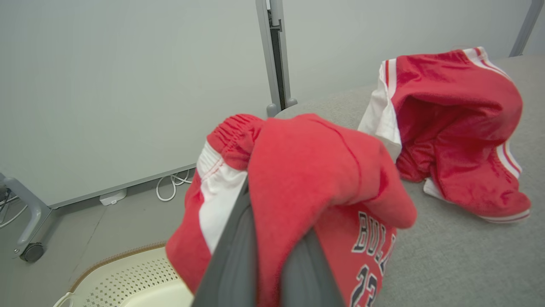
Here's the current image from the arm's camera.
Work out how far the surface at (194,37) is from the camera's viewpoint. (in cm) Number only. 58.5
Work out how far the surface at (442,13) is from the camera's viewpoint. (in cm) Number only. 69.1
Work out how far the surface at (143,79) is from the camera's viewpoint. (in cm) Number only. 61.0
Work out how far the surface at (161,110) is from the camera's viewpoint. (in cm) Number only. 67.3
